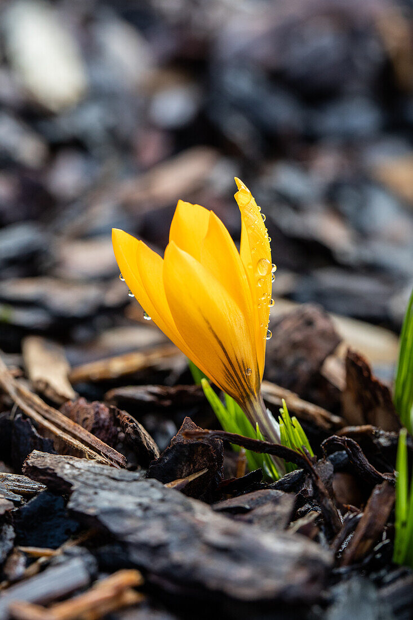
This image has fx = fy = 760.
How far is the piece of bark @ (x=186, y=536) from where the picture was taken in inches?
4.4 in

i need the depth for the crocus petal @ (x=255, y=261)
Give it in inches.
5.2 in

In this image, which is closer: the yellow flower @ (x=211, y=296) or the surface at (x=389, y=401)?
The yellow flower @ (x=211, y=296)

